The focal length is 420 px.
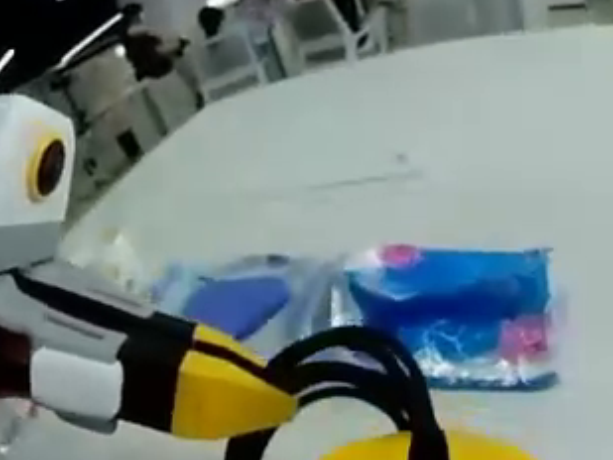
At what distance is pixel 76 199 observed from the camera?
4.28 meters

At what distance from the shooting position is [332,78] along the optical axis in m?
0.89

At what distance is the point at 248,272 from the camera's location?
1.188 feet

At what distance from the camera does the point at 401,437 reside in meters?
0.10

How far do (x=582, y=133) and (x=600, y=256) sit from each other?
0.636 ft

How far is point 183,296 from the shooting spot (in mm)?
373

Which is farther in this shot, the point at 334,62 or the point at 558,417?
the point at 334,62

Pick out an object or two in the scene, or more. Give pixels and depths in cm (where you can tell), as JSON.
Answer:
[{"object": "cable", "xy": [411, 391]}, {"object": "blue pad packet", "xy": [227, 306], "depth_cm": 32.1}]

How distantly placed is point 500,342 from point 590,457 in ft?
0.27

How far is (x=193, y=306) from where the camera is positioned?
0.35m

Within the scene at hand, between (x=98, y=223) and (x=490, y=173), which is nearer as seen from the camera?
(x=490, y=173)

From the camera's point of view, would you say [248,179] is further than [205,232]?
Yes

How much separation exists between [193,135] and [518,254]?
82.1 centimetres

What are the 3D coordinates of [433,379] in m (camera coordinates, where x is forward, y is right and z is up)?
(0.212, 0.067, -0.083)

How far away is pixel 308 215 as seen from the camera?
422 mm

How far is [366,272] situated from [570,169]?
0.21 m

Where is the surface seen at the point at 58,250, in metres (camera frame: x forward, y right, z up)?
(0.718, -0.495, -0.035)

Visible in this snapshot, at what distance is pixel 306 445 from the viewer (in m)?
0.22
